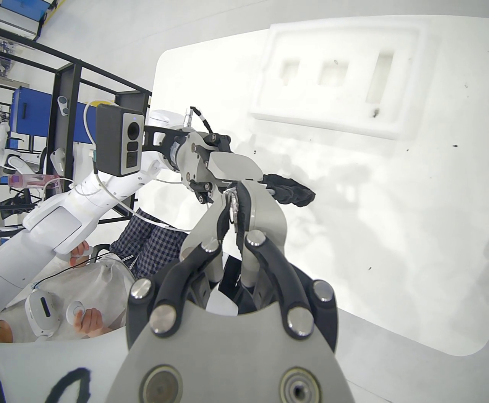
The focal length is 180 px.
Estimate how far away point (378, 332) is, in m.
0.83
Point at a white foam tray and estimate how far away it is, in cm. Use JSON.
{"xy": [345, 74], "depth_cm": 33.5}
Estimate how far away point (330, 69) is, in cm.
34.8
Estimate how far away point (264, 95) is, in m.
0.41
